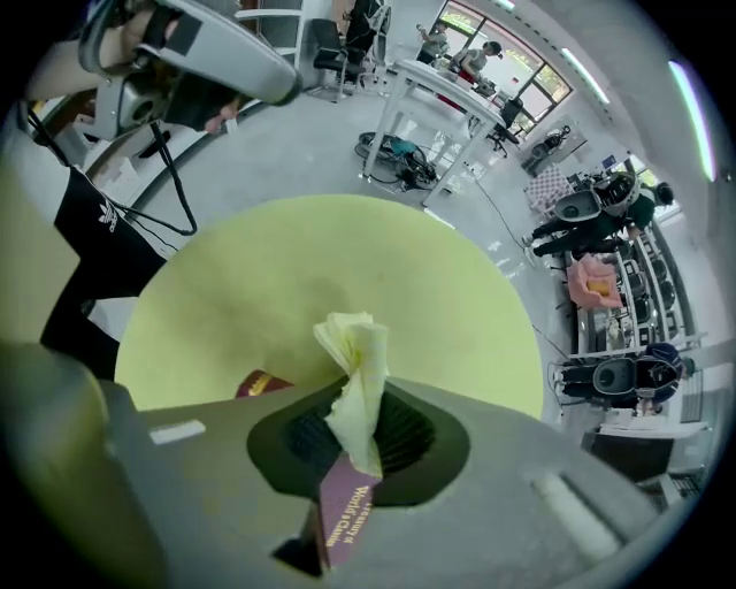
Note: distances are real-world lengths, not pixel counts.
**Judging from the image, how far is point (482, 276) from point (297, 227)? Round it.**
Roughly 0.24 metres.

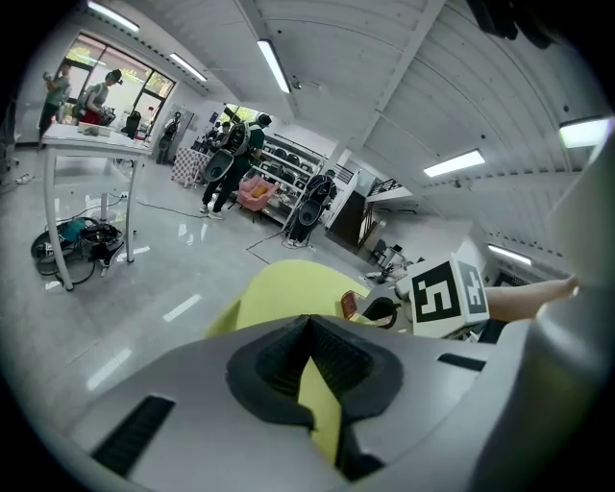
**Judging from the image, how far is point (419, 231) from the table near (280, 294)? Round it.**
Roughly 5.26 metres.

